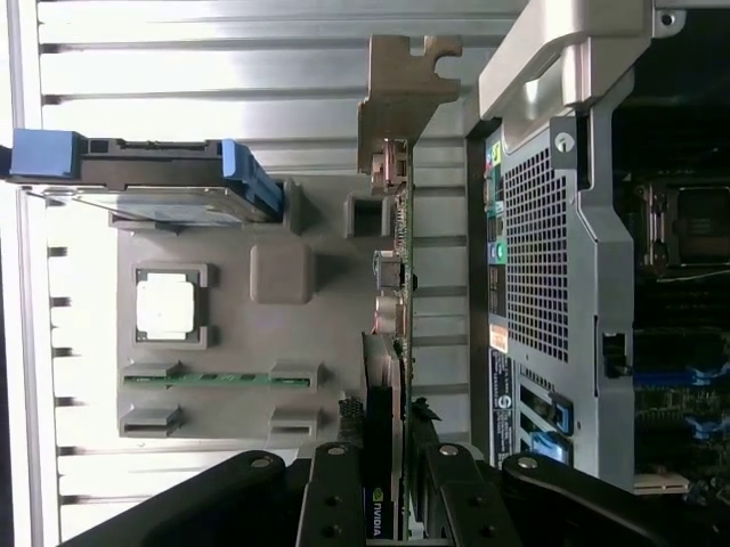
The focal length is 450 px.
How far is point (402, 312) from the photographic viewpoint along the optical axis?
5.94 inches

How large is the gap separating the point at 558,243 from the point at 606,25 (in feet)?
0.32

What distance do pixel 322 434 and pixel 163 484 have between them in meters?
0.14

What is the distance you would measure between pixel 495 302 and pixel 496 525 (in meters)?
0.26

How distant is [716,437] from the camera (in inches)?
13.70

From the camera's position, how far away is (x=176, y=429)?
0.34 meters

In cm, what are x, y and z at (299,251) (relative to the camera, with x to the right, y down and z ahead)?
(-3.0, -1.3, 21.2)

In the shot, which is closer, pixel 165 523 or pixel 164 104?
pixel 165 523

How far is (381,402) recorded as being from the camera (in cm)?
13.4

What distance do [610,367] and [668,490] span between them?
225 mm

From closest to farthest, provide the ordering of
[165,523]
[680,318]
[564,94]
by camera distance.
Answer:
[165,523]
[564,94]
[680,318]

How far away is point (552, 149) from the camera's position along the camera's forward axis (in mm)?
205

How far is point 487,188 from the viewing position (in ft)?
1.08

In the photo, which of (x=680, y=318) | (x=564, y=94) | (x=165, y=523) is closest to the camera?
(x=165, y=523)

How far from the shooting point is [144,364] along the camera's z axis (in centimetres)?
33.9

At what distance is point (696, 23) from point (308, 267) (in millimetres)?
213

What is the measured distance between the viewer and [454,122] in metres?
0.36

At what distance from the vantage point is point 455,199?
0.36 meters

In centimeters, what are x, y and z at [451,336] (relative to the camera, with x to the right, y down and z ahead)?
(6.9, 4.6, 35.9)

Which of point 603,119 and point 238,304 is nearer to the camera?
point 603,119

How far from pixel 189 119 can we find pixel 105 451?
27.5 cm

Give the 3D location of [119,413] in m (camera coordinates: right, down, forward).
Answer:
(-0.193, 0.106, 0.350)

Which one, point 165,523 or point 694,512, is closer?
point 165,523
